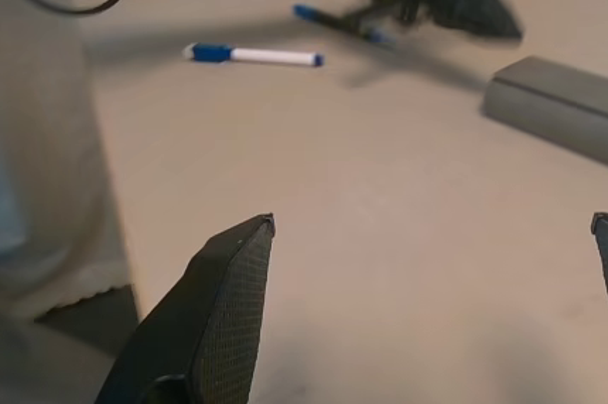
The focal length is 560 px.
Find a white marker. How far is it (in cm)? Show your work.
Position in the image: (253, 55)
Edges: (184, 51), (322, 63)
Span in pixels = sqrt((322 - 184)**2 + (63 - 51)**2) = 139 px
Actual span ~ 11.5 cm
Depth = focal length * actual span / span in pixels = 560 * 11.5 / 139 = 46.3 cm
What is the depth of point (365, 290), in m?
0.243
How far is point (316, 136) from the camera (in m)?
0.346
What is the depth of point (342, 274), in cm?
24.9
